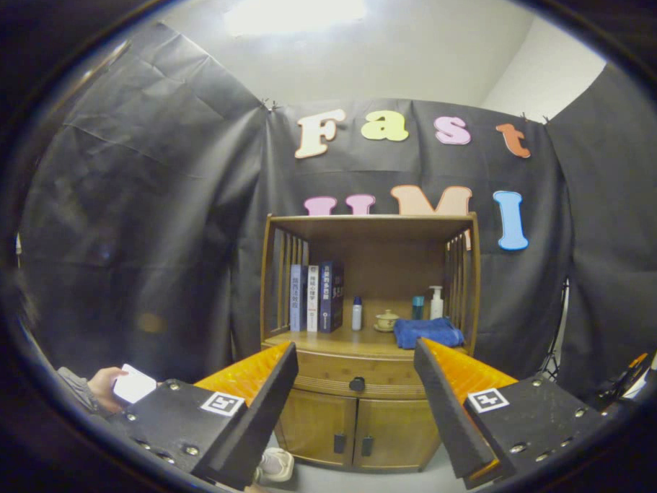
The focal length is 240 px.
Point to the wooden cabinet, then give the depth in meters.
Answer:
[360,418], 0.442 meters

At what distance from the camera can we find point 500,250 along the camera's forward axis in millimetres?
798

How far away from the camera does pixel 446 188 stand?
0.906 metres

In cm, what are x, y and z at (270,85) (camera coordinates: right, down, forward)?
(-41.4, -116.6, 112.2)

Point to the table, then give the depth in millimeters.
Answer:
(338, 341), 624 millimeters

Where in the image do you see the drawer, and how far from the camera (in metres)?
[356,373], 0.476 metres

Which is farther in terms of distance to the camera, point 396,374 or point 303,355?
point 303,355

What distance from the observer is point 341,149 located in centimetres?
105.4

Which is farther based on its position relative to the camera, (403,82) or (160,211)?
(403,82)

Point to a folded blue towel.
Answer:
(428,333)

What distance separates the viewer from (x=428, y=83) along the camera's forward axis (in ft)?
3.360

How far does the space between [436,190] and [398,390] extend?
87.4 centimetres

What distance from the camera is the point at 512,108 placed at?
0.914 metres

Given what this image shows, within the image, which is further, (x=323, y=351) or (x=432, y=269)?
(x=432, y=269)

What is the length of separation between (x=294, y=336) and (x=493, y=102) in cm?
191.1

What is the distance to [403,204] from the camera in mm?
930

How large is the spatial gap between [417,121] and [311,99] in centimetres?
70.8

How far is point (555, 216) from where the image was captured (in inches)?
28.57

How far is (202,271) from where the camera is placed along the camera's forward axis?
2.633ft

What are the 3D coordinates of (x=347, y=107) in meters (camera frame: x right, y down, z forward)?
(0.077, -0.900, 1.116)

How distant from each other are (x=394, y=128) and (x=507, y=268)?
3.061ft
